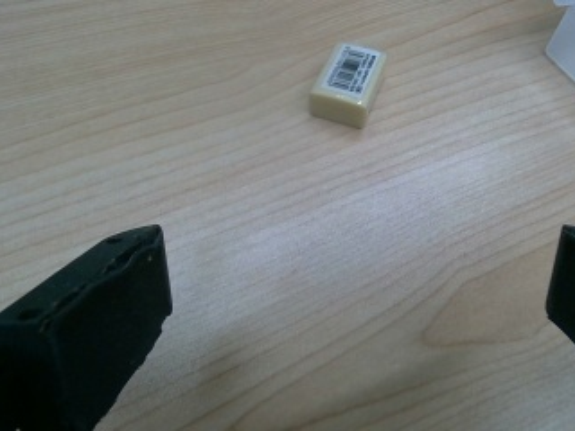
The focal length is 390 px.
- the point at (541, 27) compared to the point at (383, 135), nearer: the point at (383, 135)
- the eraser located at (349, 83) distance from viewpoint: 14.7 cm
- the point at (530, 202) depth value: 13.4 cm
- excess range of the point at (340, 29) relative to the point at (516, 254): 5.8 cm
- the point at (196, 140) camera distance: 15.3 cm
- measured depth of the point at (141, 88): 16.8 cm
